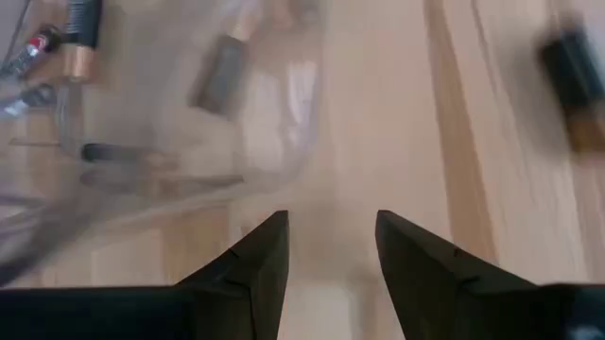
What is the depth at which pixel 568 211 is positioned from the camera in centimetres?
11.2

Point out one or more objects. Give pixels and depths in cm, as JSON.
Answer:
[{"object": "dark battery", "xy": [572, 57], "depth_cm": 11.2}]

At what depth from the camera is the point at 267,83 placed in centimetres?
14.3

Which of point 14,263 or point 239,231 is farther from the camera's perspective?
point 14,263

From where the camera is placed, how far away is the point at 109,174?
0.534 ft

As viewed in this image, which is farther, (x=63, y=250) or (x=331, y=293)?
(x=63, y=250)

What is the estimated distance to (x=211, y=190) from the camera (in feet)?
0.484

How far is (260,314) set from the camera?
0.211ft

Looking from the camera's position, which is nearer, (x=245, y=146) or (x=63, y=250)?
(x=245, y=146)

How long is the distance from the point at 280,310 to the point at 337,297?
0.165 feet

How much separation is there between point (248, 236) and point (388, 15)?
0.360 ft

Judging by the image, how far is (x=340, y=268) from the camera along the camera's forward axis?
0.430 feet

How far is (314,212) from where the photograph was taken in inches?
5.32

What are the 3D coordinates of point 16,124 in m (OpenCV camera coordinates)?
(-0.172, -0.027, 0.180)

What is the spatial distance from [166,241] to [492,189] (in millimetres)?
148

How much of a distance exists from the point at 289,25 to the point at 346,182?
77 millimetres

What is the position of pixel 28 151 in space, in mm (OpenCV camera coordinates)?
(-163, -11, 177)

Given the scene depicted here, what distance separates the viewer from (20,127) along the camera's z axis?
0.587 ft
